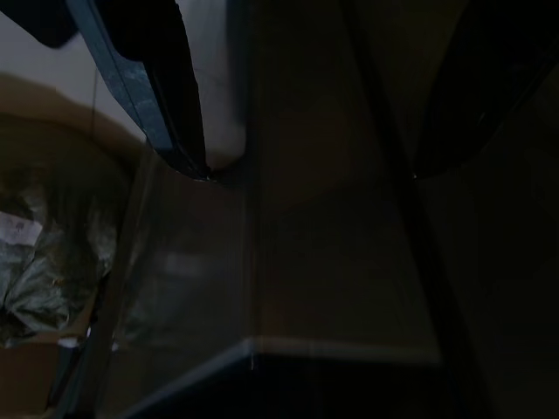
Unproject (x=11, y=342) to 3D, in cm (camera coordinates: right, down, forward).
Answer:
(-72.8, 35.2, 92.8)

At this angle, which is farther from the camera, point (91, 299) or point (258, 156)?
point (91, 299)

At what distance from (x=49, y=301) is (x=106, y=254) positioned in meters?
0.18

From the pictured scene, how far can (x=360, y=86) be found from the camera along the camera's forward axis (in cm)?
11.2

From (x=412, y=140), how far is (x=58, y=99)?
1.05 meters

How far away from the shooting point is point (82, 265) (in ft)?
2.99

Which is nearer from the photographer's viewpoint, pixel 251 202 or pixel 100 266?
pixel 251 202

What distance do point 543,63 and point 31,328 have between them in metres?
1.18

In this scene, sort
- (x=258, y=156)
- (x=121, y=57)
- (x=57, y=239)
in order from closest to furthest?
(x=121, y=57) < (x=258, y=156) < (x=57, y=239)

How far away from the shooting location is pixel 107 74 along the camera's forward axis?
75 millimetres

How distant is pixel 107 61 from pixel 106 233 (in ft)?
3.21

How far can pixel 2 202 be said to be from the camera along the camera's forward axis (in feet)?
2.52

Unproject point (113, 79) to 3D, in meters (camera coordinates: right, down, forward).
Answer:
(-0.036, -0.028, 0.074)

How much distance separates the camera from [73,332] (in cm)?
107.5

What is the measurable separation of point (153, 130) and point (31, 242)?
0.92 m

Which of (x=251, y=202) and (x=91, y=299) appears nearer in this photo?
(x=251, y=202)

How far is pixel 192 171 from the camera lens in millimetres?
91

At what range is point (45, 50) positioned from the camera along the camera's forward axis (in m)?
0.80

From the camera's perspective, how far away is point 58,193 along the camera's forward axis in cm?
84.3

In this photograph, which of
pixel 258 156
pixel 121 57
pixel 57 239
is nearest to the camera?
pixel 121 57

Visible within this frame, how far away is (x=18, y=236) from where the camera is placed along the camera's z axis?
0.79 m

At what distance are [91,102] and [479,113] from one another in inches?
40.92

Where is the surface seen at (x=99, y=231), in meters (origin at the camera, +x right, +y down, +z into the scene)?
(-0.487, 0.051, 0.923)
